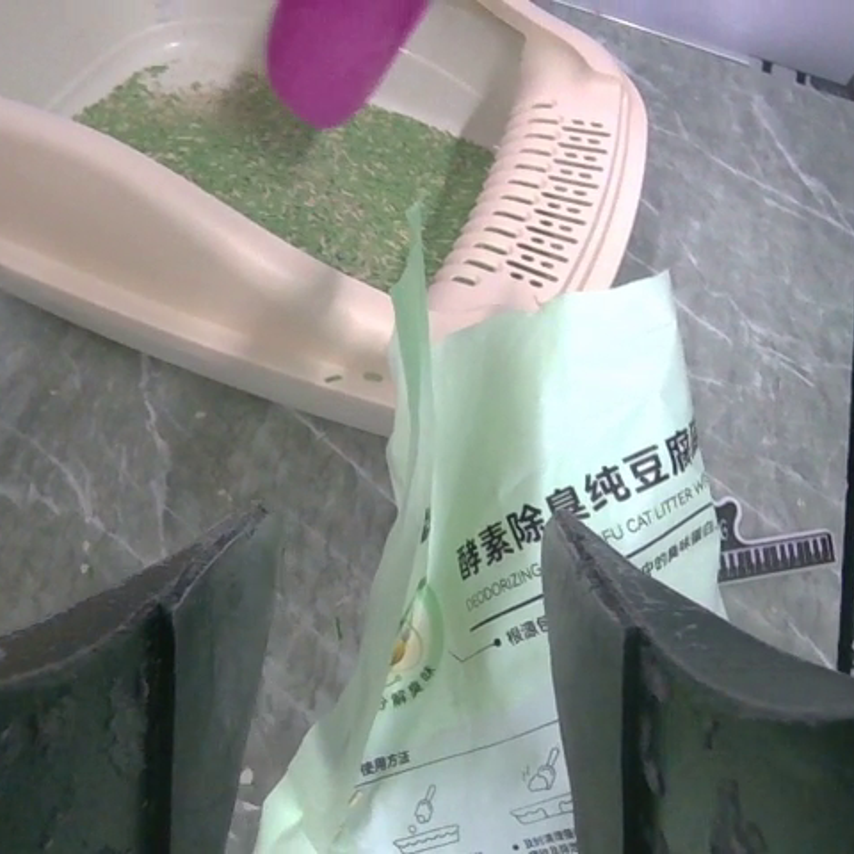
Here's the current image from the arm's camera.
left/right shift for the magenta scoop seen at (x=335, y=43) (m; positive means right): -0.045
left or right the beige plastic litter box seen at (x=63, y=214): left
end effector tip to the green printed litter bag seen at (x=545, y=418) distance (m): 0.093
